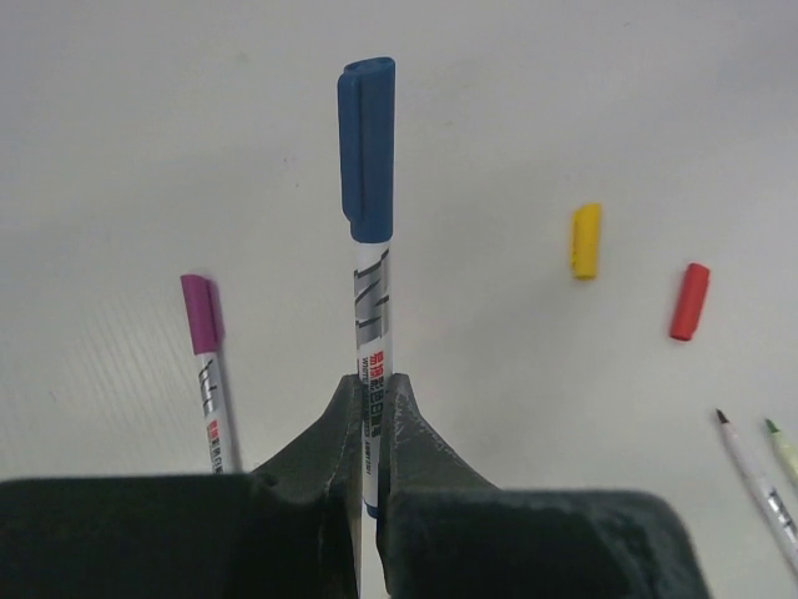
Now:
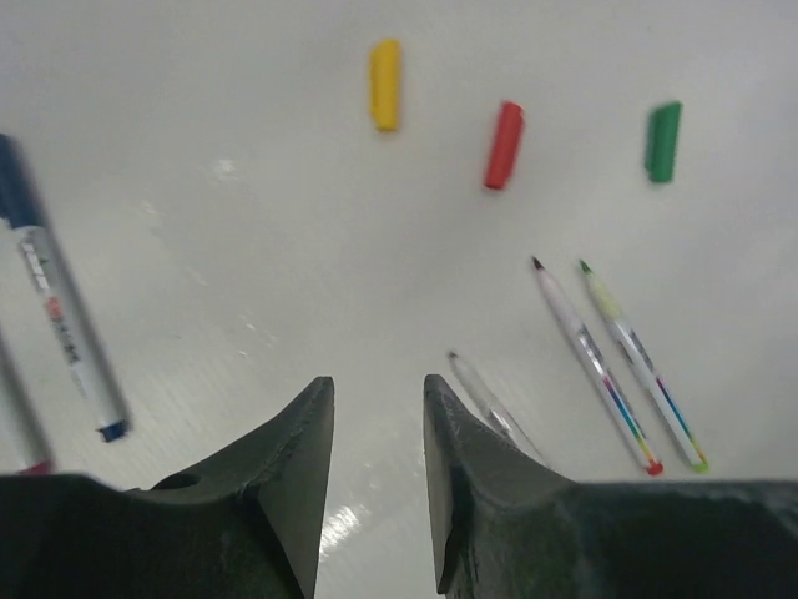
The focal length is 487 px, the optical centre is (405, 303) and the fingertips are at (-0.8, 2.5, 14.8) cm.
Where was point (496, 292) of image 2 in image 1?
[679, 439]
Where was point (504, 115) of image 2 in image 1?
[692, 275]
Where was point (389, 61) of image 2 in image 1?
[591, 222]
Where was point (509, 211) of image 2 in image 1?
[692, 360]
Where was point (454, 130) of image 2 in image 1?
[643, 283]
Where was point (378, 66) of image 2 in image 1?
[580, 226]
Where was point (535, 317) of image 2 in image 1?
[719, 470]
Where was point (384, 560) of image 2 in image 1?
out of view
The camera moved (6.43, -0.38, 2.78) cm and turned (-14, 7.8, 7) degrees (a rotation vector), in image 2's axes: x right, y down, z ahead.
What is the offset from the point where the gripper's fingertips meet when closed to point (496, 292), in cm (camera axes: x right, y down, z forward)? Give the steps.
Same point in image 1: (679, 439)
Lens distortion: small
With the camera's turn undone = (679, 439) rotated by (14, -7.8, -7) degrees = (597, 285)
Parallax in x = 597 − 496 = 101 px
Pixels from centre = 597 − 405 = 192 px
Depth = (focal length × move right − pixels from centre × move ahead) ÷ parallax = (487 × 6.43 − 192 × 2.78) ÷ 101 = (3131.41 − 533.76) ÷ 101 = 2597.65 ÷ 101 = 25.7 cm
Right of the camera = (x − centre x) × depth ÷ focal length = (496 − 405) × 25.7 ÷ 487 = 4.8 cm
Down from the camera = (y − centre y) × depth ÷ focal length = (292 − 303) × 25.7 ÷ 487 = -0.6 cm
From the fingertips = (right, down, depth) − fingertips = (4.8, -0.6, 25.7) − (-0.8, 2.5, 14.8) = (5.6, -3.1, 10.9) cm
Would closing now pinch that exact spot? no
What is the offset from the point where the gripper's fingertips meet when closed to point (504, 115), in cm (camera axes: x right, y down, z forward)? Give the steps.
Same point in image 1: (692, 275)
Lens distortion: small
With the camera's turn undone = (692, 275) rotated by (14, -7.8, -7) degrees = (608, 127)
Parallax in x = 608 − 504 = 104 px
Pixels from centre = 608 − 405 = 203 px
Depth = (focal length × move right − pixels from centre × move ahead) ÷ parallax = (487 × 6.43 − 203 × 2.78) ÷ 104 = (3131.41 − 564.34) ÷ 104 = 2567.07 ÷ 104 = 24.7 cm
Right of the camera = (x − centre x) × depth ÷ focal length = (504 − 405) × 24.7 ÷ 487 = 5.0 cm
Down from the camera = (y − centre y) × depth ÷ focal length = (115 − 303) × 24.7 ÷ 487 = -9.5 cm
From the fingertips = (right, down, depth) − fingertips = (5.0, -9.5, 24.7) − (-0.8, 2.5, 14.8) = (5.8, -12.0, 9.9) cm
Would closing now pinch that exact spot? no
